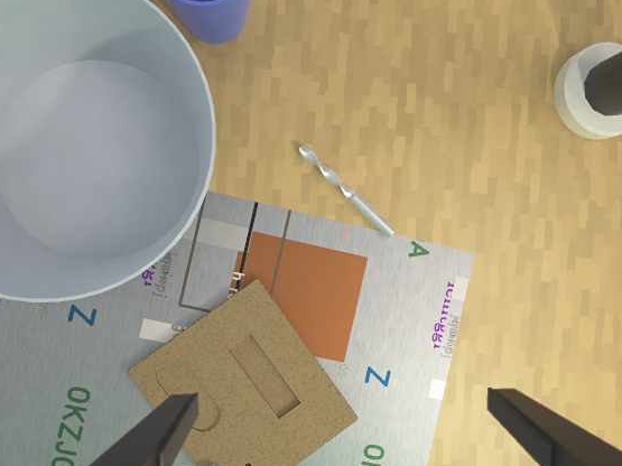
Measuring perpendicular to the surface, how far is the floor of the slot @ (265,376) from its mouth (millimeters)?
6
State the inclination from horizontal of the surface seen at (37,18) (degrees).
78
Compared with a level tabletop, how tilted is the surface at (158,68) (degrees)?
76
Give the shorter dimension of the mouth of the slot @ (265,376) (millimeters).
25
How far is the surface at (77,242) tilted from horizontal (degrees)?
0
